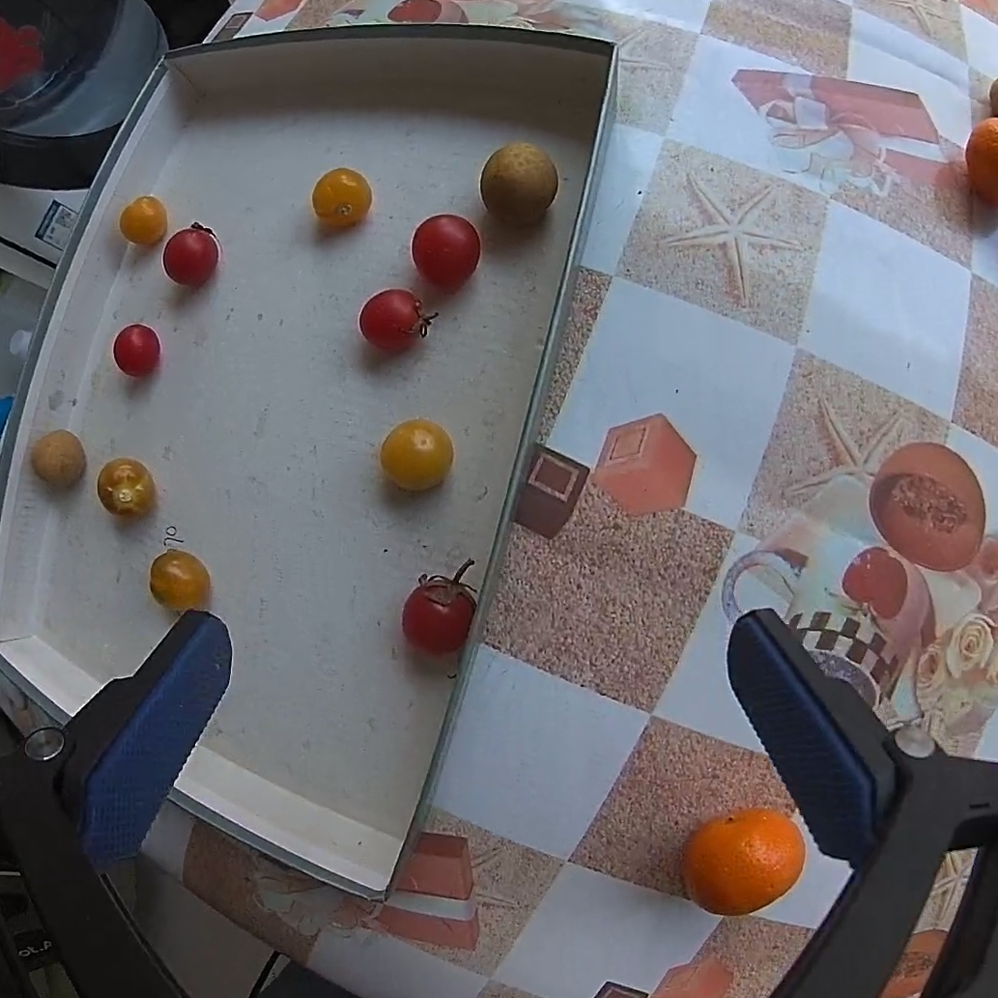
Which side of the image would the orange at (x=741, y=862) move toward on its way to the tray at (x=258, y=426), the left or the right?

Left.

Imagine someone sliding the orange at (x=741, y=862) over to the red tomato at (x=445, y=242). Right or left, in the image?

Left.

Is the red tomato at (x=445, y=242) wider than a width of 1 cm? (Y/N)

Y.

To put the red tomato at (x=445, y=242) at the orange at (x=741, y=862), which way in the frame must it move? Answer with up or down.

Down.

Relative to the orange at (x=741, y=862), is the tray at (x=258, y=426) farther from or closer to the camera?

Farther.

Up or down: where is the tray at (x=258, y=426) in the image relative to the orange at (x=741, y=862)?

Up.

